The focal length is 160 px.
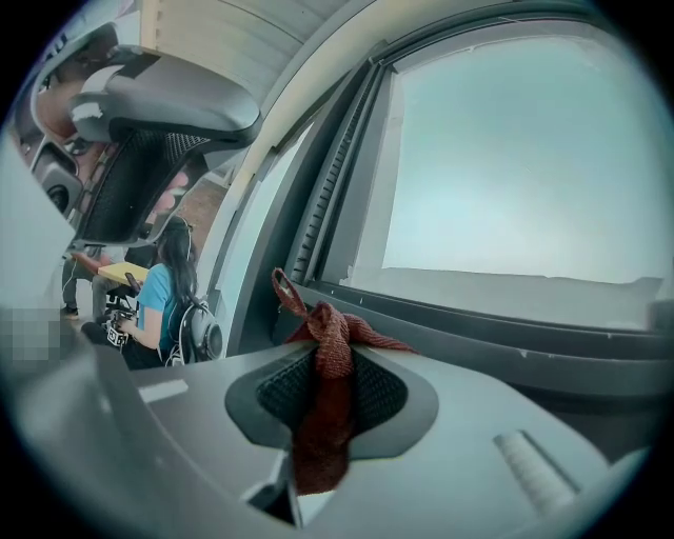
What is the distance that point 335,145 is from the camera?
224 mm

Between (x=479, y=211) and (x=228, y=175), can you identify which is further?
(x=228, y=175)

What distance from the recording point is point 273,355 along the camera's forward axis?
76 mm

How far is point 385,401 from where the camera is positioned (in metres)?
0.062

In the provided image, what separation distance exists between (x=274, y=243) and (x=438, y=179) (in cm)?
23.4

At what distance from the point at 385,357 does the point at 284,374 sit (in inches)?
2.07

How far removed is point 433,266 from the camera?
15.4 centimetres

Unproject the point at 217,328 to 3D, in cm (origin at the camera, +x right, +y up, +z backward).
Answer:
(-57.6, -31.3, -63.4)

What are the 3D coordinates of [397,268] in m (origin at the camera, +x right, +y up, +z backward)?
(0.073, -0.006, -0.184)

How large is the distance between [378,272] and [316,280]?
80mm

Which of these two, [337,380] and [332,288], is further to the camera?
[332,288]

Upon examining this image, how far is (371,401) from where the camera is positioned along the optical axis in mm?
72

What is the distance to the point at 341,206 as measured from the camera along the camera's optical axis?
21.5cm

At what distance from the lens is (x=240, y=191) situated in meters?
2.390

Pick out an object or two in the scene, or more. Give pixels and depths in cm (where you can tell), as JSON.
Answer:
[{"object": "rail", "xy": [495, 328]}, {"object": "cloth", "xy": [324, 362], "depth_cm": 8.7}]

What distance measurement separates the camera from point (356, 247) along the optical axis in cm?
23.7

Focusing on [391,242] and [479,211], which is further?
[391,242]

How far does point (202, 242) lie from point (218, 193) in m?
1.078
